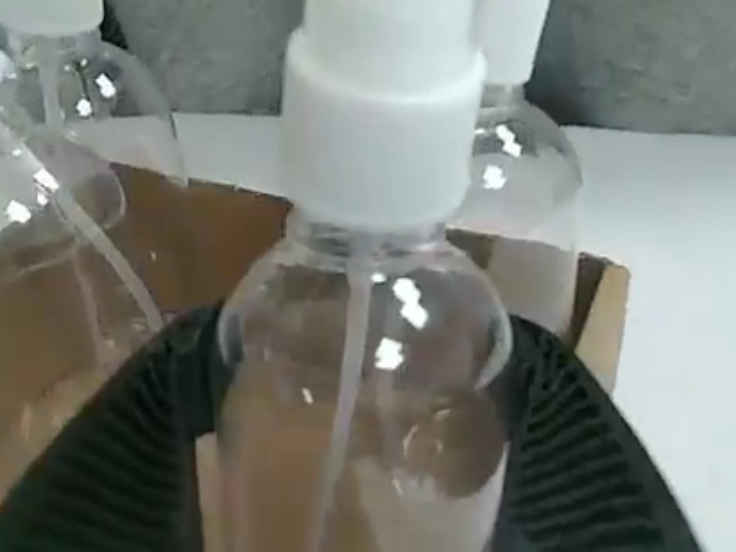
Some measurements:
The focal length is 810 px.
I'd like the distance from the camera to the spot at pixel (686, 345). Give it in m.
0.25 metres
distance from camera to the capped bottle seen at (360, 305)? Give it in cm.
11 centimetres
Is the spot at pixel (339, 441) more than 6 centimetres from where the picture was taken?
yep
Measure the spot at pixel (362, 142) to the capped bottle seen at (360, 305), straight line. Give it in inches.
1 inch
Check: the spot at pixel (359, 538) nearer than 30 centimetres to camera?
yep
